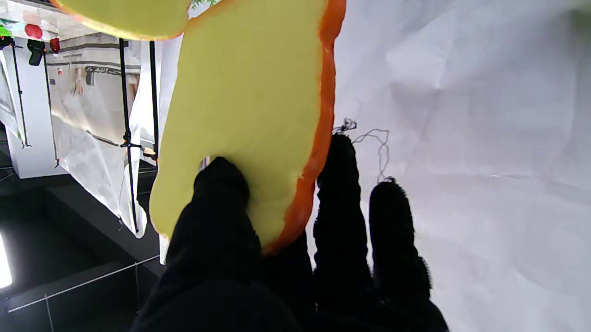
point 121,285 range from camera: 285.9 centimetres
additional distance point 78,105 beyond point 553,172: 129.5 centimetres
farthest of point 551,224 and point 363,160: point 363,160
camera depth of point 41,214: 383.4 centimetres
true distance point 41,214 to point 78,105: 332.3 centimetres
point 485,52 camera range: 55.1 centimetres
